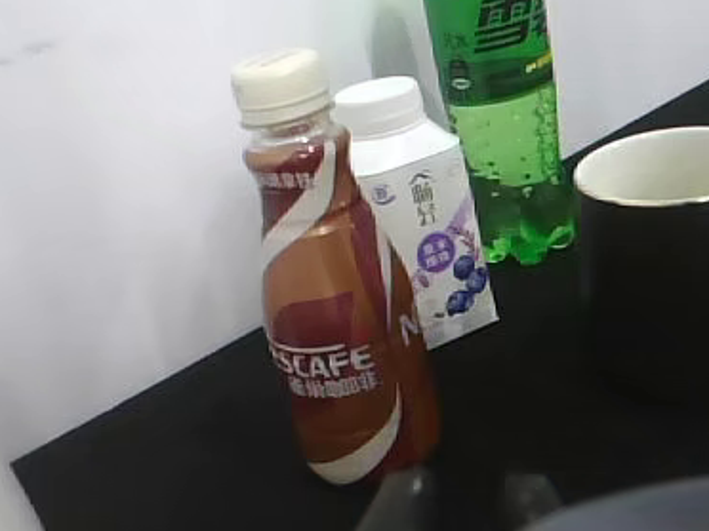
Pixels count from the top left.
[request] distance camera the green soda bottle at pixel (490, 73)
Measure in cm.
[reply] The green soda bottle at pixel (490, 73) sits 45.6 cm from the camera.
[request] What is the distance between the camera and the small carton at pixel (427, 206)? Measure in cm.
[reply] Measured from the camera, the small carton at pixel (427, 206) is 41.3 cm away.
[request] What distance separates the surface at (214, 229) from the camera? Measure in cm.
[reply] The depth of the surface at (214, 229) is 47.6 cm.
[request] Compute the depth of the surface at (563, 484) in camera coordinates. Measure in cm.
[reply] Relative to the camera, the surface at (563, 484) sits at a depth of 32.9 cm.
